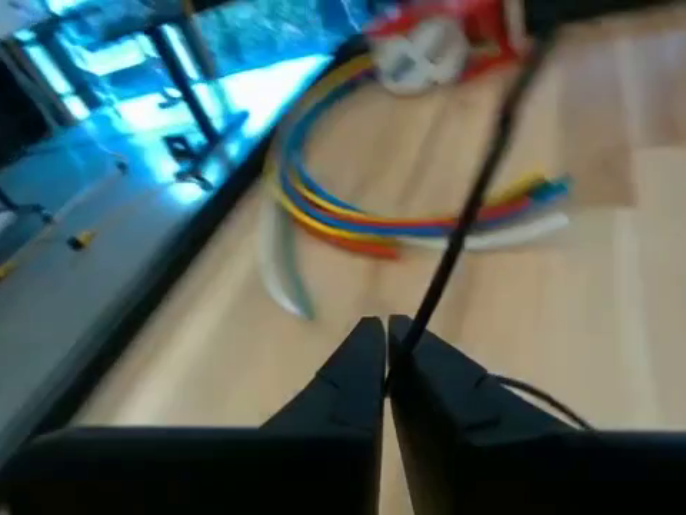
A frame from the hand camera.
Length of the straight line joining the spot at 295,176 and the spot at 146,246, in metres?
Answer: 2.031 m.
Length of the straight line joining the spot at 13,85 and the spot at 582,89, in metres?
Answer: 4.352 m.
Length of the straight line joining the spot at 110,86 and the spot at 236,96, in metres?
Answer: 1.132 m.
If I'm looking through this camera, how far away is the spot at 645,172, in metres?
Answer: 0.257 m.
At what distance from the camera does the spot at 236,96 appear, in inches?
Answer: 132.4 in.
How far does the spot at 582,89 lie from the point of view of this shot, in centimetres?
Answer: 34.5 cm.
